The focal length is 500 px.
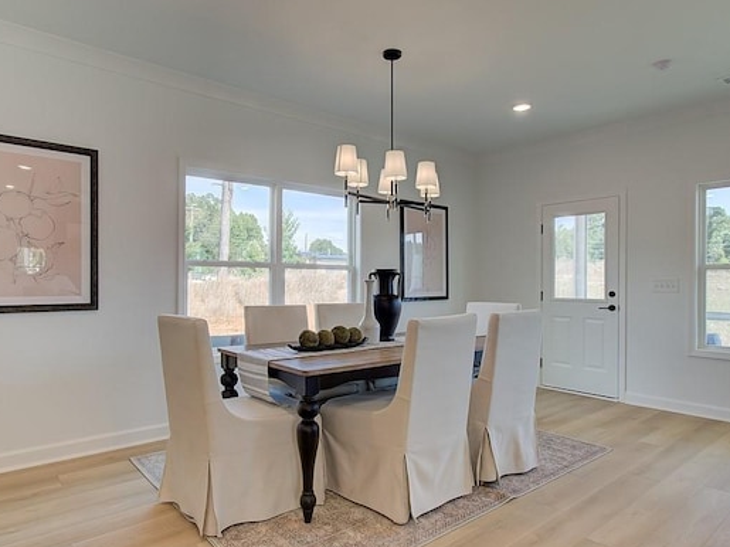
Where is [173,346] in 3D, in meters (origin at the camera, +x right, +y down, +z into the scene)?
(-0.89, 0.34, 2.27)

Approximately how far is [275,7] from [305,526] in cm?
270

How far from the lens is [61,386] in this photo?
122 inches

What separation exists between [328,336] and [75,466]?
1.77 m

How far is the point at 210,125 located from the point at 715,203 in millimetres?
4293

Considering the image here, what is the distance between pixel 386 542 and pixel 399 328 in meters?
2.70

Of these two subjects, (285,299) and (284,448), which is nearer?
(284,448)

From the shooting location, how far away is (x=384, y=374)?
2.67m

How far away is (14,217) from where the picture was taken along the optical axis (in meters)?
2.93

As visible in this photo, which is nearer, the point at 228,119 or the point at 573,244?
the point at 228,119

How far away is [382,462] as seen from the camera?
7.95 feet

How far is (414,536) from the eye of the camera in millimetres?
2244

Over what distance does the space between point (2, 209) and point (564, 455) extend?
3857 mm

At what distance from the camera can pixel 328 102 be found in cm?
425

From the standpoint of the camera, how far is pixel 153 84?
3511 millimetres

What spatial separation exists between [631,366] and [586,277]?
955 mm

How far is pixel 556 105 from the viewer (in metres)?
4.40

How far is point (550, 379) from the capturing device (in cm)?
544

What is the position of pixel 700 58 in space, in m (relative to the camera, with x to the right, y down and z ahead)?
(2.26, -1.45, 3.50)

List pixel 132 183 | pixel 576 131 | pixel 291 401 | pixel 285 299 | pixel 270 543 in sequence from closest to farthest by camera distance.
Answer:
pixel 270 543 → pixel 291 401 → pixel 132 183 → pixel 285 299 → pixel 576 131

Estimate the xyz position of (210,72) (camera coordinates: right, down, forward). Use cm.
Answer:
(-113, -146, 361)

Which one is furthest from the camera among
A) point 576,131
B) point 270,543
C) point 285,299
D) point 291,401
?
point 576,131
